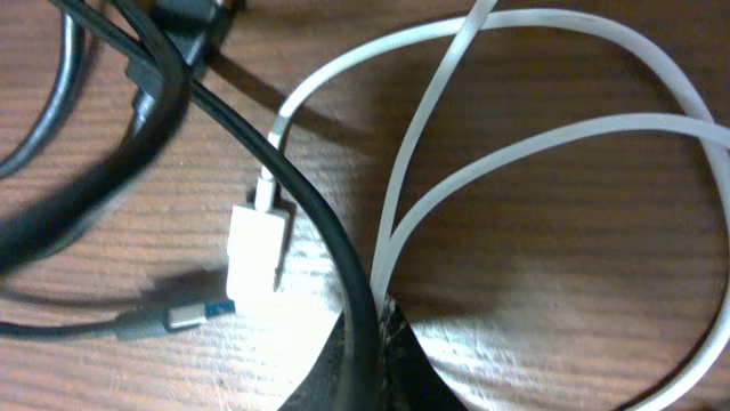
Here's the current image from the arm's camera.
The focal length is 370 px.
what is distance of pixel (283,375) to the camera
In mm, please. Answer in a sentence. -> The camera is separated from pixel (283,375) by 111 mm.
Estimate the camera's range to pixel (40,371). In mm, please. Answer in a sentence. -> Seen from the camera, pixel (40,371) lies at a depth of 131 mm.
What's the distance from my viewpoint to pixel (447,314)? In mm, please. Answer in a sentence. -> From where the picture was taken, pixel (447,314) is about 96 mm away.
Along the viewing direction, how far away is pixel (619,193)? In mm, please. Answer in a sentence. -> From where the picture was taken, pixel (619,193) is about 81 mm away.
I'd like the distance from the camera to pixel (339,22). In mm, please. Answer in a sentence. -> Measured from the camera, pixel (339,22) is 83 mm away.
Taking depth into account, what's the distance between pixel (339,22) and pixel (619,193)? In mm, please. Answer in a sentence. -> The actual distance between pixel (339,22) and pixel (619,193) is close to 73 mm.
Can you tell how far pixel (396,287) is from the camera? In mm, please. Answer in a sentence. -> The z-distance from the camera to pixel (396,287) is 96 mm.
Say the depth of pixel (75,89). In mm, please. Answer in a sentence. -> From the lens, pixel (75,89) is about 100 mm away.
